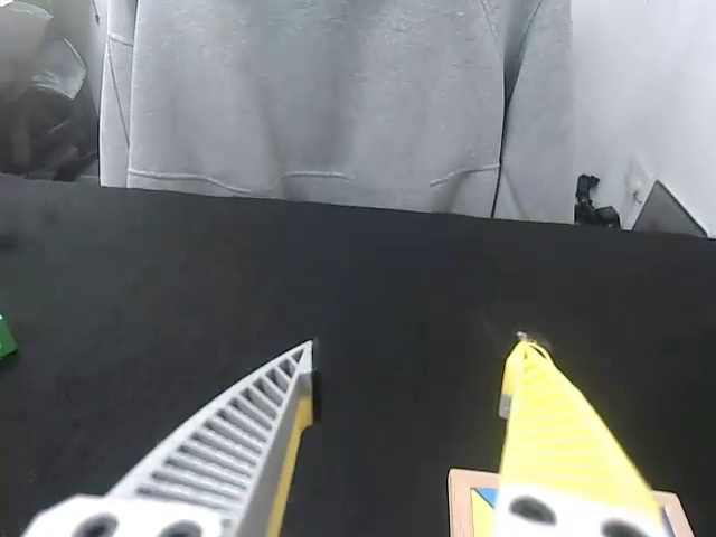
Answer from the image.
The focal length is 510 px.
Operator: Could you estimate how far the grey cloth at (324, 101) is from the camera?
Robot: 0.493 metres
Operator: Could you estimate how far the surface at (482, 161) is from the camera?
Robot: 0.510 metres
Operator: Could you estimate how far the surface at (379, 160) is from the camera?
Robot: 0.518 metres
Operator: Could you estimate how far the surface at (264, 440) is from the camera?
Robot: 0.091 metres
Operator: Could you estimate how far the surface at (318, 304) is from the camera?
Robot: 0.391 metres
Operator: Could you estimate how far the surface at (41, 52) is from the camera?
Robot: 1.258 metres
